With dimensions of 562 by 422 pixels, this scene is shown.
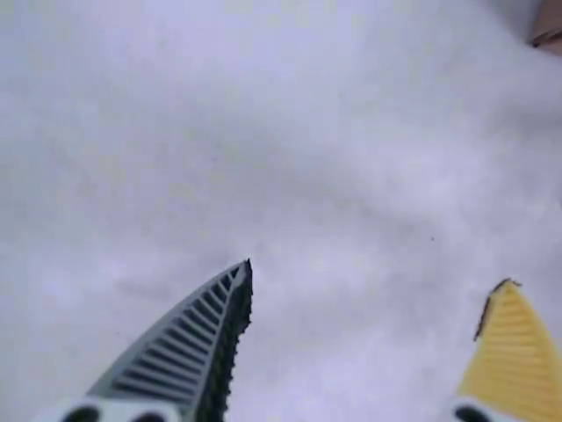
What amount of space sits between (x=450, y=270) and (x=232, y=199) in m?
0.08

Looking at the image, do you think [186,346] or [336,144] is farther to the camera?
[336,144]

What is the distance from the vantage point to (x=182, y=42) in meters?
0.12

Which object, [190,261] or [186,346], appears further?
[190,261]

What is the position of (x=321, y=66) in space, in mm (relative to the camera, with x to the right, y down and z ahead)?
(12, -43, 117)

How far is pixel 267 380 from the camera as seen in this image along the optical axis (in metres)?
0.14

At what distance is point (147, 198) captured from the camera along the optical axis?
0.13m

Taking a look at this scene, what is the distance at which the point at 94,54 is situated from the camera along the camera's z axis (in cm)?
11.5

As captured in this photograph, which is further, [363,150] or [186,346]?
[363,150]

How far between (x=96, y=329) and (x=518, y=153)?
0.491ft

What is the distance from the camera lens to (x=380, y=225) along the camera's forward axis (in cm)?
12.9

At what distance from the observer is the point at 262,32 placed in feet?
0.38

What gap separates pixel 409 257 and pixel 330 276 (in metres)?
0.03

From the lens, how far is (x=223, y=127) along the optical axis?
4.75 inches

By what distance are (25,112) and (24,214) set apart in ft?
0.10

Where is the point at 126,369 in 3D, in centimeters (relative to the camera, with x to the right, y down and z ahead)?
(-3.3, 3.3, 8.3)

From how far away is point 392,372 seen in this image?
0.14 meters

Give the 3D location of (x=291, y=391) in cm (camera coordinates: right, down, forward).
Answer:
(0.4, 6.4, 14.3)

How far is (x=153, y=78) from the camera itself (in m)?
0.12

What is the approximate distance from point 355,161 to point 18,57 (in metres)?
0.10

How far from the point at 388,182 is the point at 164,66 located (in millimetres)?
76
